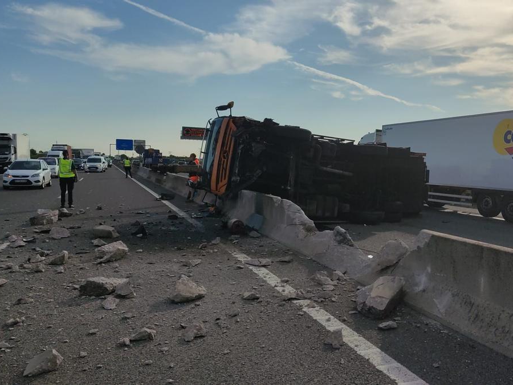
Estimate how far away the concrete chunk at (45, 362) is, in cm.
309.0
